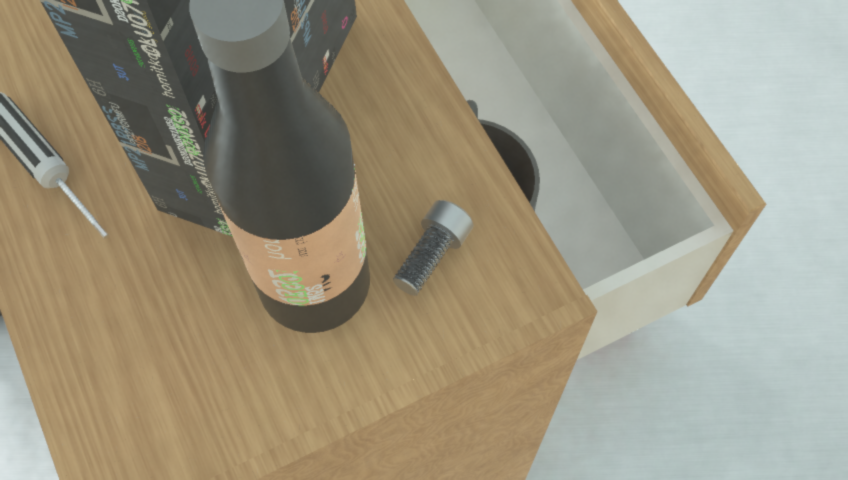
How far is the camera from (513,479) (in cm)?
87.9

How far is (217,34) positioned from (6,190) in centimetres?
29.4

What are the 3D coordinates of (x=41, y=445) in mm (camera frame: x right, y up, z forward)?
(-385, -207, 995)

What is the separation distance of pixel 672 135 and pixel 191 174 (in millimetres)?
293

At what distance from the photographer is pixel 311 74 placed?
0.552 m

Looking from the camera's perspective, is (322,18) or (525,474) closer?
(322,18)

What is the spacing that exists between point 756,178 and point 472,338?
0.710 meters

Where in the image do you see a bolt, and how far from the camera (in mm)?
(433,244), 514 mm

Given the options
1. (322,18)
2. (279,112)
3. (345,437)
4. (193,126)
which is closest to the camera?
(279,112)

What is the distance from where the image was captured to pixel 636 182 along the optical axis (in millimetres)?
661

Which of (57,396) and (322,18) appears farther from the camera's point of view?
(322,18)

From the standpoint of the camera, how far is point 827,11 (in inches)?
47.80

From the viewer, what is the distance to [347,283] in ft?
1.567

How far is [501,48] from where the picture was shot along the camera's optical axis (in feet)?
2.567

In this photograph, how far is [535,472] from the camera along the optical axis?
980 mm

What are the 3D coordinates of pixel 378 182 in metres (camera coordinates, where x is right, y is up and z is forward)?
(-0.025, 0.032, 0.551)

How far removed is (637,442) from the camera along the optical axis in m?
0.992

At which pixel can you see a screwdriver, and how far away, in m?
(37, 153), 0.540 m

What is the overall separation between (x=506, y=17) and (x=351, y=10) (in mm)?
202
